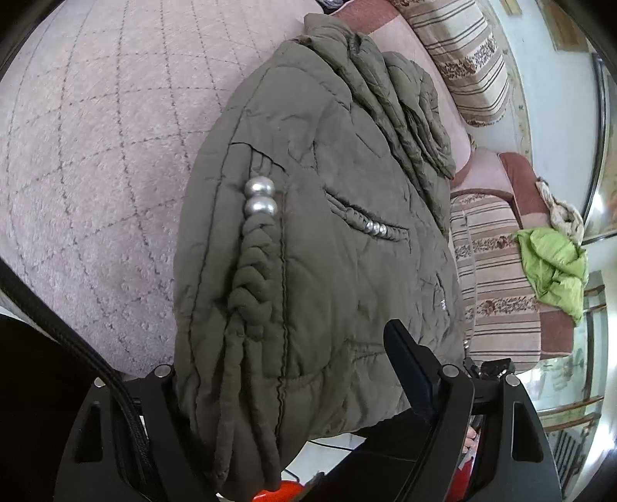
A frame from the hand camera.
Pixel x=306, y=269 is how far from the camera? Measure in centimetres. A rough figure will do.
10
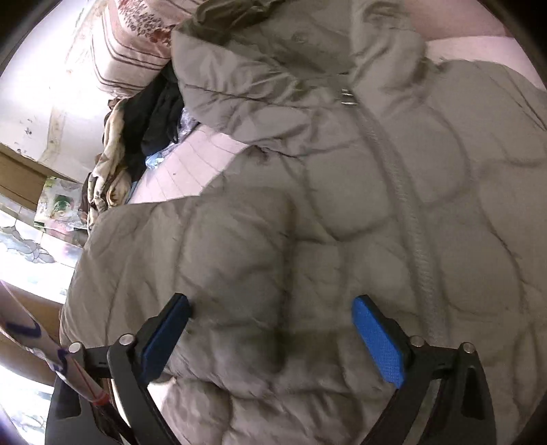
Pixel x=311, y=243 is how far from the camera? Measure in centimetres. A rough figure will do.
13
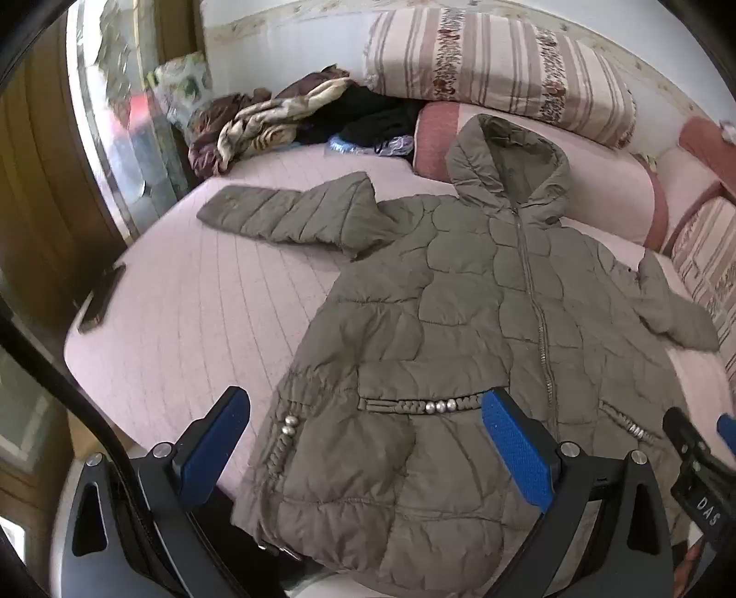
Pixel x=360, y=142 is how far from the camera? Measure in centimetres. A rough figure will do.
67
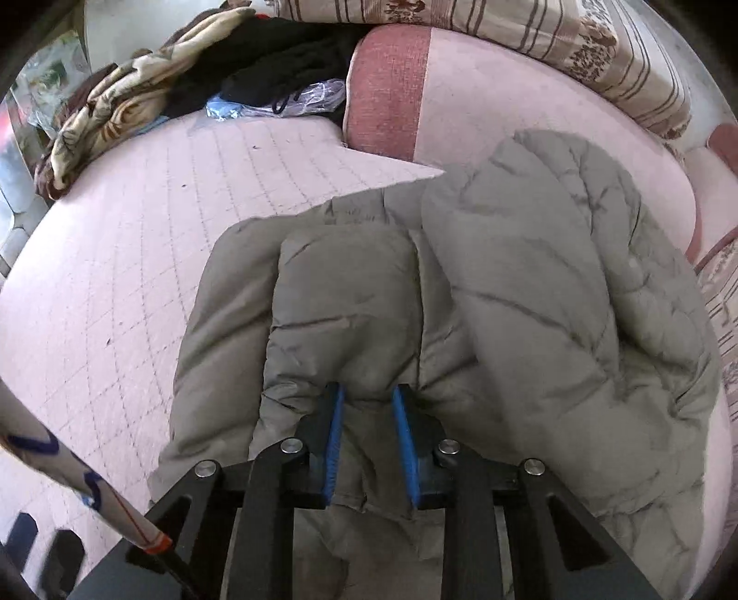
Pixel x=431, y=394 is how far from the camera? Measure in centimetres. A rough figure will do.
11
